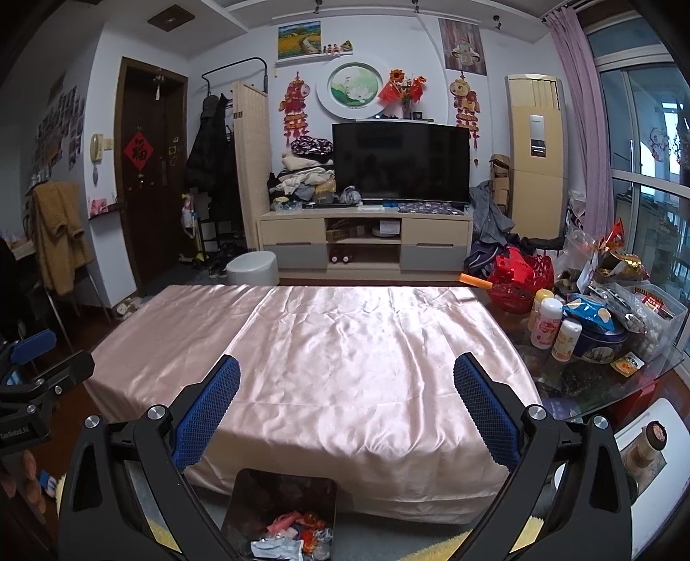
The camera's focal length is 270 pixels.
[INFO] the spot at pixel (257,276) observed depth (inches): 59
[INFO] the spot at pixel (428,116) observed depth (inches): 72
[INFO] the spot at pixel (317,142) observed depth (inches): 75
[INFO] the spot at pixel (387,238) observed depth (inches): 71
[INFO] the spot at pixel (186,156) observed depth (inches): 82
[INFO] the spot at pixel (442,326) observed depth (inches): 23
